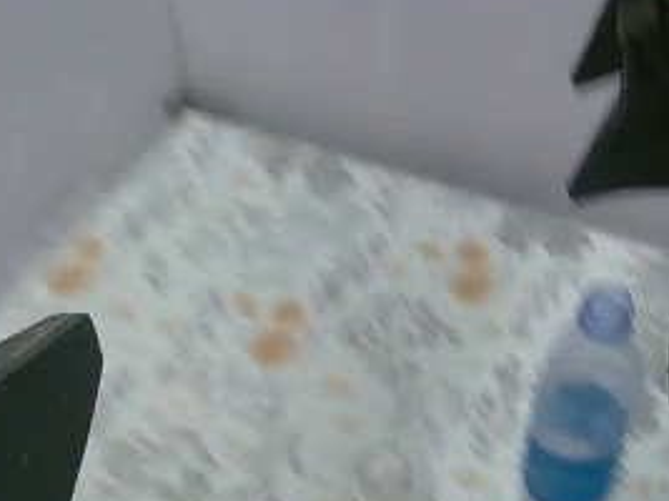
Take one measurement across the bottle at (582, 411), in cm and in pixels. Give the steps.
Physical span ≈ 5.9 cm
Endpoints: (537, 395), (627, 427)
Apparent span = √((627 − 537)² + (427 − 395)²) = 96 px
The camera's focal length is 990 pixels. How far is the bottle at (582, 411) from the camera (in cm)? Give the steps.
Distance from the camera = focal length × physical span ÷ apparent span = 990 × 5.9 ÷ 96 = 60.8 cm
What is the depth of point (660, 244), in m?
0.95
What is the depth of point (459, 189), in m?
1.01
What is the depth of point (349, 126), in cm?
101.8
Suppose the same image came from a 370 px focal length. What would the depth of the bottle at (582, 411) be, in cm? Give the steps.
Distance from the camera = focal length × physical span ÷ apparent span = 370 × 5.9 ÷ 96 = 22.7 cm
